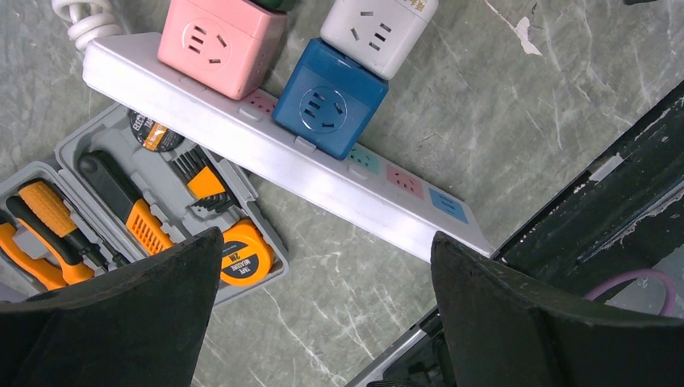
If the picture were flipped upside down, would the blue cube plug be above the orange tape measure? no
Dragging the grey tool tray at column 106, row 135 to the left in the image: away from the centre or toward the centre? away from the centre
If the robot must leave behind whichever item appears nearer the bottom of the photo, which of the blue cube plug or the orange tape measure does it take? the blue cube plug
